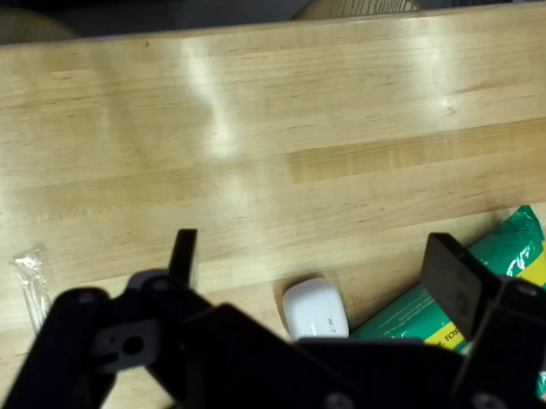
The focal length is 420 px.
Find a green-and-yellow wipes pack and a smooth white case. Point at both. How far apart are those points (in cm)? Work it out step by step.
Green-and-yellow wipes pack: pixel (512, 251), depth ≈ 34.2 cm
Smooth white case: pixel (313, 301), depth ≈ 33.0 cm
Gap in the image plane ≈ 17.0 cm
Depth gap = 34.2 - 33.0 = 1.2 cm
Straight-line distance = √(gap in the image plane² + depth gap²) = √(17.0² + 1.2²) = 17.0 cm
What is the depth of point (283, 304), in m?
0.342
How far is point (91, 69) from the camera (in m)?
0.295
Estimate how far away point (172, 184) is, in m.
0.320
